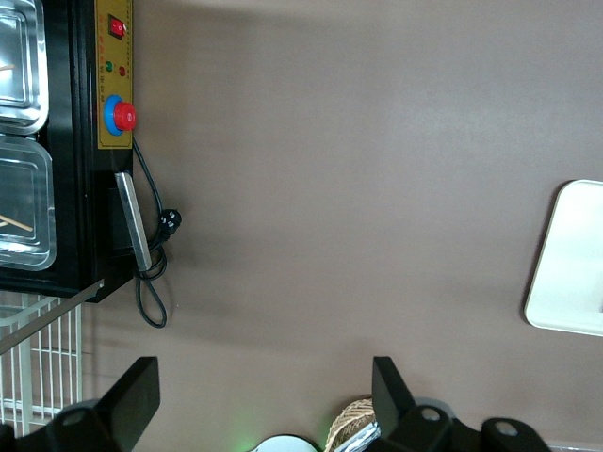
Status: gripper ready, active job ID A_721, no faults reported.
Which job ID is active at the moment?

A_721

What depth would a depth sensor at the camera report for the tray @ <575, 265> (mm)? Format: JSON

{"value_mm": 596}

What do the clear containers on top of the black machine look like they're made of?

Clear plastic

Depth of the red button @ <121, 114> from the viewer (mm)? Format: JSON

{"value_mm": 516}

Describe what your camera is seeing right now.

A plain greyish-beige surface has a black machine with a yellow control panel and a coiled power cord on the left, a white tray on the right, a white wire rack at the lower left, and black gripper fingers at the bottom.

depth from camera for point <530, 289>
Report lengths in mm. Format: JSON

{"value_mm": 611}

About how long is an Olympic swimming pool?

An Olympic swimming pool is 50 metres long.

